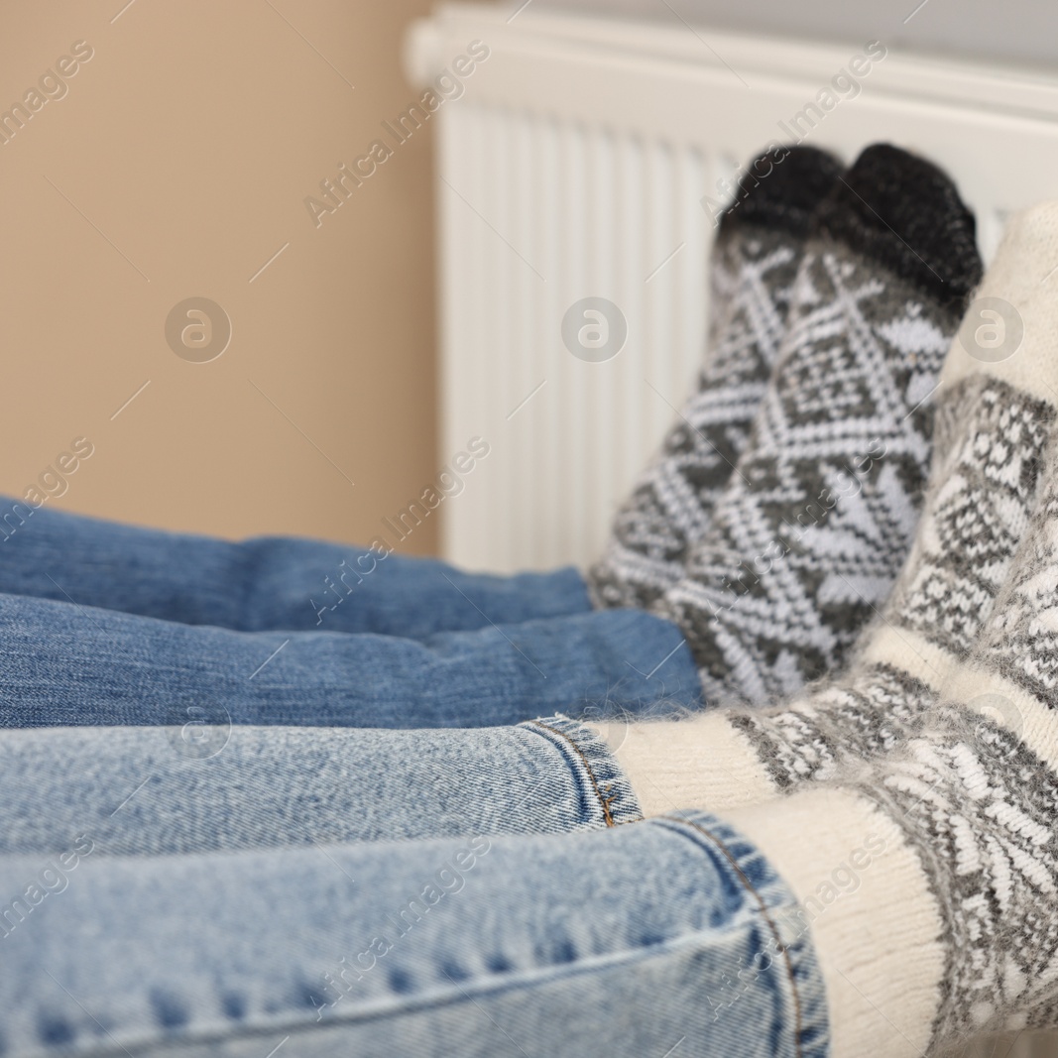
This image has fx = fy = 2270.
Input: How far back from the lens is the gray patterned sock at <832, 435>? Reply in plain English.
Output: It's 93.6 cm away.
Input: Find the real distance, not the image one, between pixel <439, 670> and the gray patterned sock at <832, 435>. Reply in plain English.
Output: They're about 20.5 cm apart.
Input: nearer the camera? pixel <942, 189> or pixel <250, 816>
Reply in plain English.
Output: Closer: pixel <250, 816>
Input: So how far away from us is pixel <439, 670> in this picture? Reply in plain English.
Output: Roughly 82.0 cm from the viewpoint.
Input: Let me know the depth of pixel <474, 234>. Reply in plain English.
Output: It's 124.4 cm away.
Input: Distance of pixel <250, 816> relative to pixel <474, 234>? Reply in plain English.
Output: My estimate is 61.4 cm.
